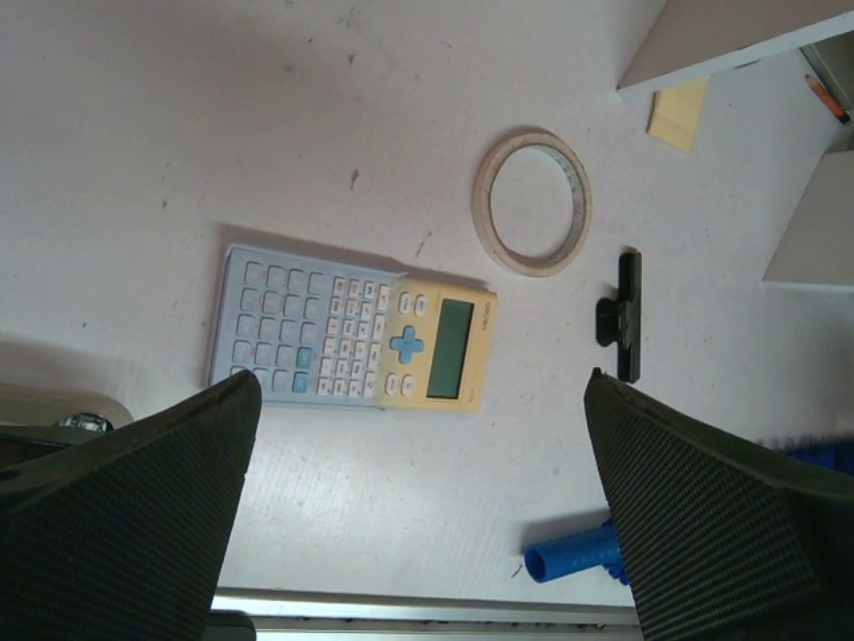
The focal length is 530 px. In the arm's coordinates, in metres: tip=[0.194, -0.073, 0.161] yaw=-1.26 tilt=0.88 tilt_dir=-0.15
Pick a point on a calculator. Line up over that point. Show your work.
Calculator: pixel (330, 334)
Spot straight below the gripper: (294, 327)
Gap right in the picture ≈ 0.018 m
Gap up in the picture ≈ -0.005 m
Picture right, in the arm's axes = (cos(yaw), sin(yaw)) = (cos(-1.26), sin(-1.26)) = (0.306, -0.952)
Picture up, in the arm's axes = (-sin(yaw), cos(yaw)) = (0.952, 0.306)
Move = gap right * picture right + gap up * picture up = 0.018 * (0.306, -0.952) + (-0.005) * (0.952, 0.306) = (0.001, -0.019) m
Goal = tip + move = (0.194, -0.073) + (0.001, -0.019) = (0.195, -0.092) m
Length of the move = sqrt(0.001^2 + (-0.019)^2) = 0.019 m
Already lined up (within 0.02 m)? 0.019 < 0.02, so yes
